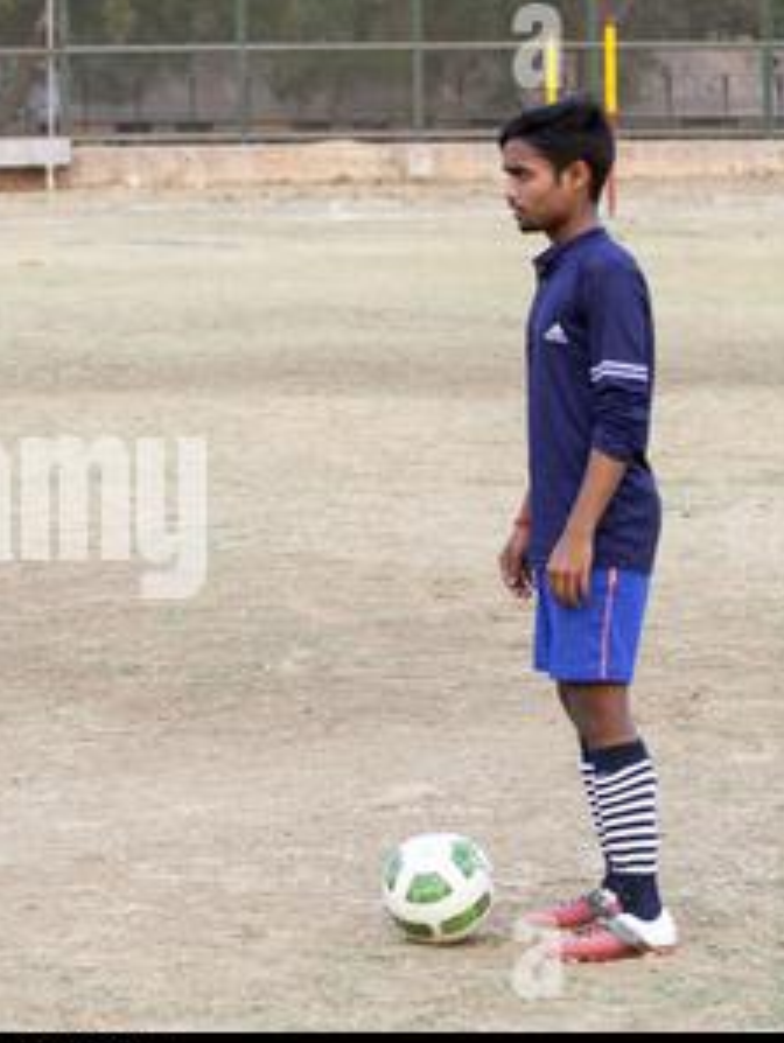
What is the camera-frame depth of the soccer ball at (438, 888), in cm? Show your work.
Opposite edges: (382, 888), (494, 888)
Actual size parallel to the image plane ≈ 24.8 cm
Apparent size = 494 − 382 = 112 px
Focal length ≈ 4980 px
Distance from the camera = focal length × actual size ÷ apparent size = 4980 × 24.8 ÷ 112 = 1102.7 cm
